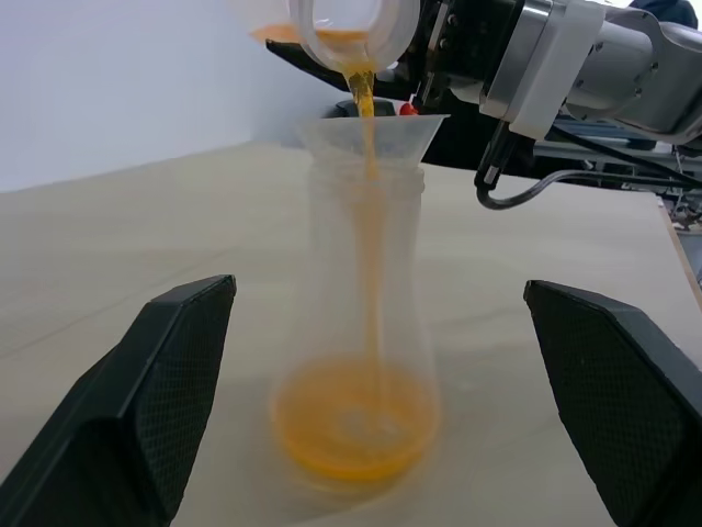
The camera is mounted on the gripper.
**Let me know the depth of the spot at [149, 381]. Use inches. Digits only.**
2.4

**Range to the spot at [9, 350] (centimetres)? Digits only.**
27.6

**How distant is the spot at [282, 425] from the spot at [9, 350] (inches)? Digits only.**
7.8

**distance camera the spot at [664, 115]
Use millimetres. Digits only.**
215

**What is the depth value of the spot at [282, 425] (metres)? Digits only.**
0.215

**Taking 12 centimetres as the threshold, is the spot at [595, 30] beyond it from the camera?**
yes

